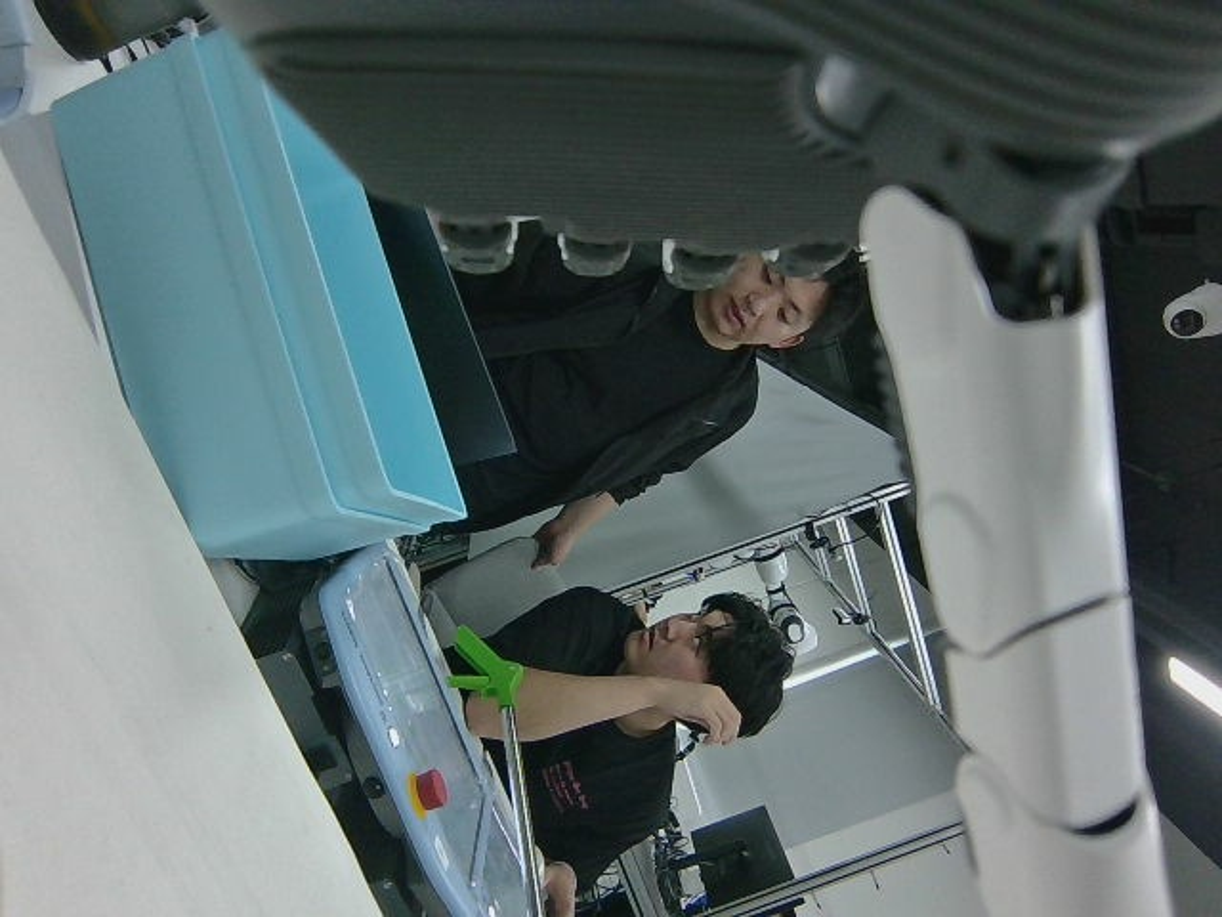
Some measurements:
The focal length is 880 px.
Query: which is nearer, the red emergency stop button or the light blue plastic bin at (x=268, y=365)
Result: The light blue plastic bin
